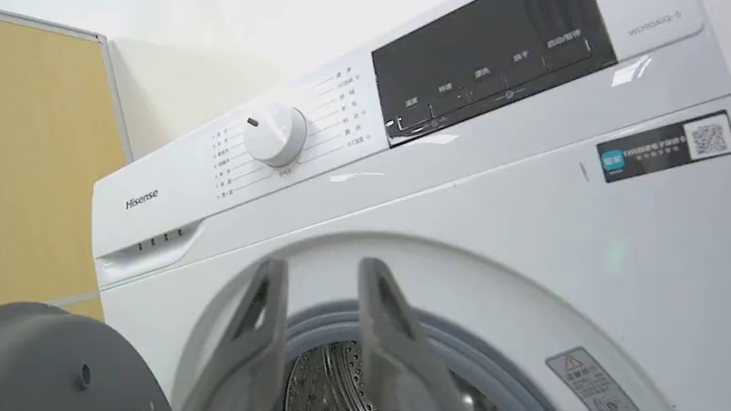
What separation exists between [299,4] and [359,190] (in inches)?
24.11

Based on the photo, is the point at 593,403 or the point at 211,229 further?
the point at 211,229

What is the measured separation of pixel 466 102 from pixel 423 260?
0.117 meters

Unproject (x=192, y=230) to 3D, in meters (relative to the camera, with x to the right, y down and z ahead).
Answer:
(-0.172, 0.024, 0.452)

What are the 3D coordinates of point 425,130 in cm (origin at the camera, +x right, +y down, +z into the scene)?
(4.2, -5.4, 34.8)

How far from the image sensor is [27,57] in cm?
94.5

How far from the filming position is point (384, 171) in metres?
0.360

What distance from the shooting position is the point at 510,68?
32.5 cm

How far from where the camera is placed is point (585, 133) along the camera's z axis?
299 millimetres

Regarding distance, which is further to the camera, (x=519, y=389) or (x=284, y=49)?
(x=284, y=49)

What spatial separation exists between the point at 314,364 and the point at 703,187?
32.7 cm

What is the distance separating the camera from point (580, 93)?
0.995ft

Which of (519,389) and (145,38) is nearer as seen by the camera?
(519,389)

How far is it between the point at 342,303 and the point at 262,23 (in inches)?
26.88

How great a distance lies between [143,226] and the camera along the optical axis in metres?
0.482

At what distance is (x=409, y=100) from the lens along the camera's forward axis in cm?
35.5

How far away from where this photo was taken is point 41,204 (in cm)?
92.1

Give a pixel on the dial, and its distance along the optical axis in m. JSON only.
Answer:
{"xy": [274, 135], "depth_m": 0.390}
